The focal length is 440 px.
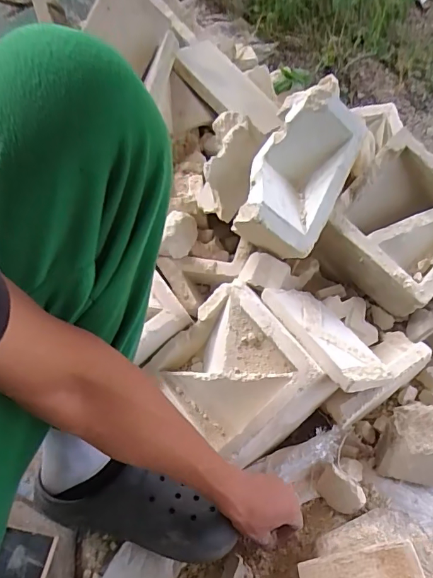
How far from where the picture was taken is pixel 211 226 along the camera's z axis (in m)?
0.75

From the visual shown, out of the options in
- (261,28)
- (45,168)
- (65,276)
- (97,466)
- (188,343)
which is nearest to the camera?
(45,168)

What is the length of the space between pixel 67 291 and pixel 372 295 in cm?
49.1

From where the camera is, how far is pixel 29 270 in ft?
1.13

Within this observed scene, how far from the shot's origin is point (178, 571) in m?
0.53

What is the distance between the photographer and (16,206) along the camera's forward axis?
1.056 feet

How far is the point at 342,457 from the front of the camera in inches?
23.26

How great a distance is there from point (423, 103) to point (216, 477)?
2.938ft

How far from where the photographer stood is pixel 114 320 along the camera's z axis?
39.9cm

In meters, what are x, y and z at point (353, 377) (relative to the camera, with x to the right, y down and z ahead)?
(0.167, 0.110, 0.514)

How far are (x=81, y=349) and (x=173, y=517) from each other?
0.28m

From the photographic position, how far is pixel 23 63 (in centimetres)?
30.3

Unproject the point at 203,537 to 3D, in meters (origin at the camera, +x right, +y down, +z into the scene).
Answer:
(-0.017, 0.291, 0.480)

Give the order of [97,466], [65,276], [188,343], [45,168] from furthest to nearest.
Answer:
1. [188,343]
2. [97,466]
3. [65,276]
4. [45,168]

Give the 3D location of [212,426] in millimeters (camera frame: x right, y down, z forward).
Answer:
(-5, 198, 609)

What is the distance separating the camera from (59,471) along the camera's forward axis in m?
0.51

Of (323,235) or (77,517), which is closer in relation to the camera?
(77,517)

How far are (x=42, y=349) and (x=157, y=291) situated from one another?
1.077 ft

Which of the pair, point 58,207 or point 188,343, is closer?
point 58,207

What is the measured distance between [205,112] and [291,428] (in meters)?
0.53

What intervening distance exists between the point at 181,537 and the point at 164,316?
0.926ft

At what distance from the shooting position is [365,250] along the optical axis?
0.63 meters

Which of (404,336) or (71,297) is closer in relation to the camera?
(71,297)
